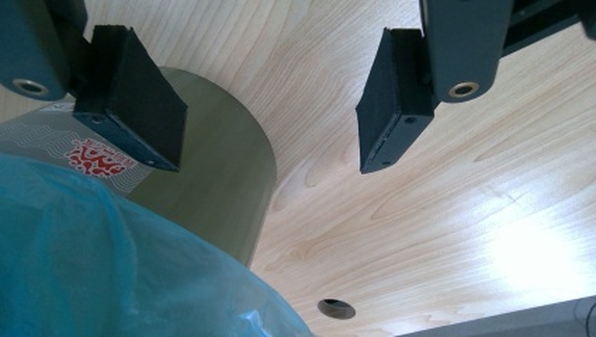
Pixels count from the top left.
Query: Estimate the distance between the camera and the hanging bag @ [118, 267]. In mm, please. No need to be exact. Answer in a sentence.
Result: The depth at the hanging bag @ [118, 267] is 114 mm.
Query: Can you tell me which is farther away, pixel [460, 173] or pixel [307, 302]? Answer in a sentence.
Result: Between pixel [460, 173] and pixel [307, 302], the object deeper in the scene is pixel [307, 302].
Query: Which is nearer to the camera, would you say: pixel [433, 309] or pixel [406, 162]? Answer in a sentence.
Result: Comparing how far pixel [433, 309] and pixel [406, 162] are from the camera, the nearer is pixel [406, 162].
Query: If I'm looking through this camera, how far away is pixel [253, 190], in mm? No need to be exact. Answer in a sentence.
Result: Pixel [253, 190] has a depth from the camera of 211 mm.
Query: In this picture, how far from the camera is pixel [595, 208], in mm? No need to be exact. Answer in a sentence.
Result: The photo places pixel [595, 208] at a depth of 216 mm.
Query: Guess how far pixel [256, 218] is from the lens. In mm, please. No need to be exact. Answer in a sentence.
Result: Looking through the camera, pixel [256, 218] is about 212 mm away.
